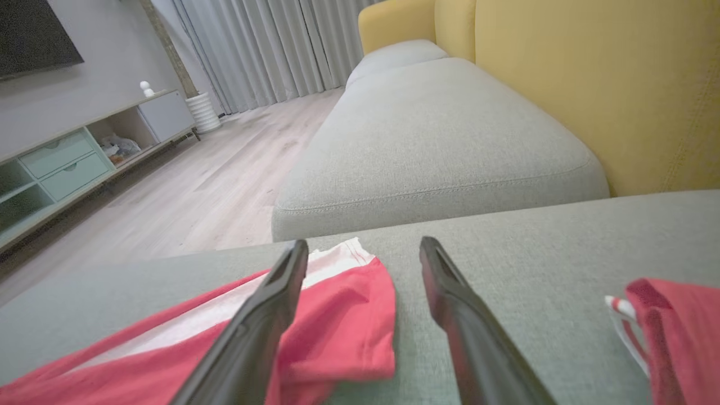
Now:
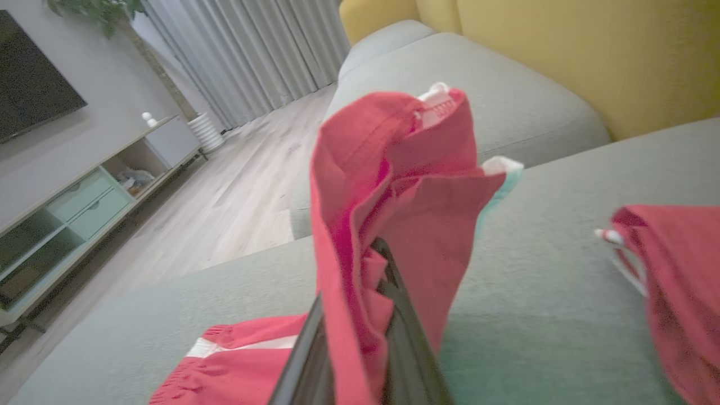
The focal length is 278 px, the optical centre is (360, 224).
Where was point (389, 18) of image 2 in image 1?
[406, 35]
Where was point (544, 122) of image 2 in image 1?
[547, 164]
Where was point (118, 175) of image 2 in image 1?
[102, 140]
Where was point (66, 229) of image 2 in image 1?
[36, 187]
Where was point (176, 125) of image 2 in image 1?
[173, 100]
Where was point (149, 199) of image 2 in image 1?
[131, 171]
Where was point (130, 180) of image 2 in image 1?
[114, 147]
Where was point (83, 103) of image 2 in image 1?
[79, 60]
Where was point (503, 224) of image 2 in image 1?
[499, 267]
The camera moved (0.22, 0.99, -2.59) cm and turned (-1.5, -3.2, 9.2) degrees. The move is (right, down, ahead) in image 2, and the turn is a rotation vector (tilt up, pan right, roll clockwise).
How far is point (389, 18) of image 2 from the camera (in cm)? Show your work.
In image 1: (406, 35)
Lens distortion: small
Without the rotation = (406, 35) rotated by (1.5, 3.2, -9.2) degrees = (391, 16)
Parallax in x = 391 - 389 = 2 px, too small to triangulate
Depth ≈ 214.8 cm
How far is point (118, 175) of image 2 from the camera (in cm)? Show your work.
In image 1: (102, 140)
Lens distortion: too large to triangulate
Depth ≈ 216.9 cm
